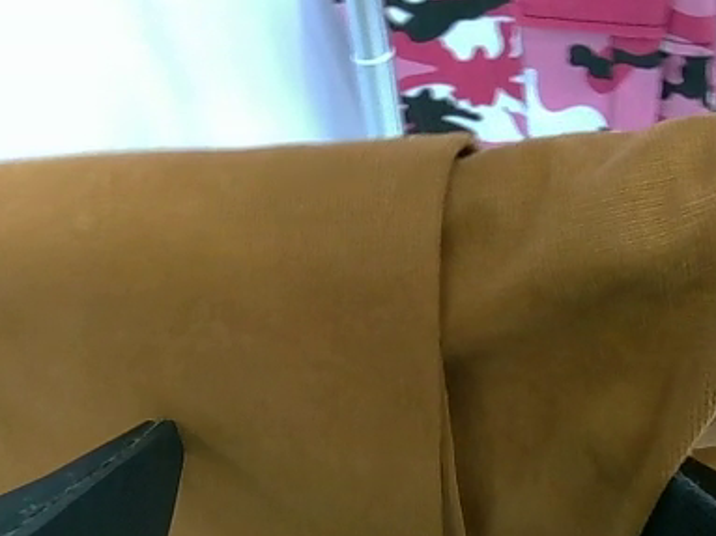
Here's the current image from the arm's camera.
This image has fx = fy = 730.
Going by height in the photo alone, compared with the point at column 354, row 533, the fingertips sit higher.
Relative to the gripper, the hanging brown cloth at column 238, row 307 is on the left.
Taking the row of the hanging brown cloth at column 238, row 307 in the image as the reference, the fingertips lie below it.
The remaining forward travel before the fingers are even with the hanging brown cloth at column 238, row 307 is 0.7 cm.
